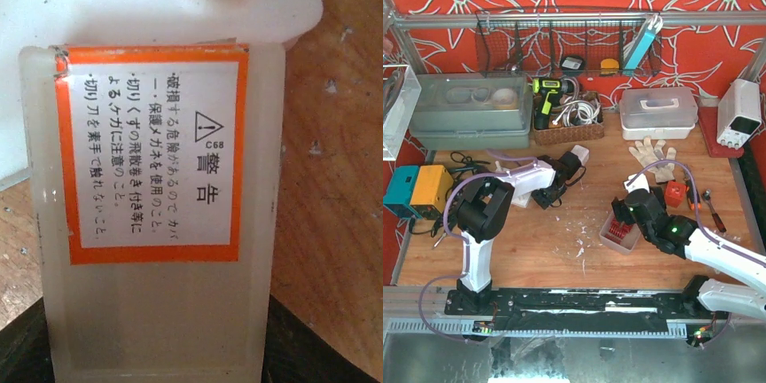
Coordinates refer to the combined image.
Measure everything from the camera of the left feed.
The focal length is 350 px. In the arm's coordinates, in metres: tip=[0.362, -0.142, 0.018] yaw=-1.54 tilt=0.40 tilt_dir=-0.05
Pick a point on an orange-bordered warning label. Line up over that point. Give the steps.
Orange-bordered warning label: at (151, 154)
Where the gripper would land: (159, 310)
Offset right in the picture ≈ -0.002 m
Offset up in the picture ≈ 0.041 m
Picture right, in the arm's axes = (cos(yaw), sin(yaw)) = (cos(-1.54), sin(-1.54)) = (0.031, -1.000)
Picture up, in the arm's axes = (-sin(yaw), cos(yaw)) = (1.000, 0.031)
Move = offset right × picture right + offset up × picture up = -0.002 × (0.031, -1.000) + 0.041 × (1.000, 0.031) = (0.041, 0.003) m
New position = tip + move = (0.362, -0.142) + (0.041, 0.003) = (0.403, -0.139) m
Length of the move = √(0.041² + 0.003²) = 0.041 m
Lined up before moving (within 0.02 m)? 0.041 ≥ 0.02, so no
